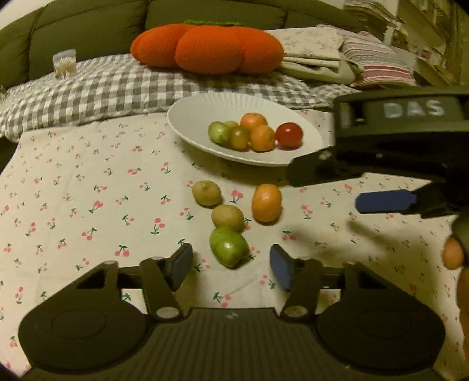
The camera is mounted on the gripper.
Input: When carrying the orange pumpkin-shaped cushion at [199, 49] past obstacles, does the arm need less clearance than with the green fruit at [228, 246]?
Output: No
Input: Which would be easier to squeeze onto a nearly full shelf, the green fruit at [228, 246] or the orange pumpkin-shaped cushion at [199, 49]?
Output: The green fruit
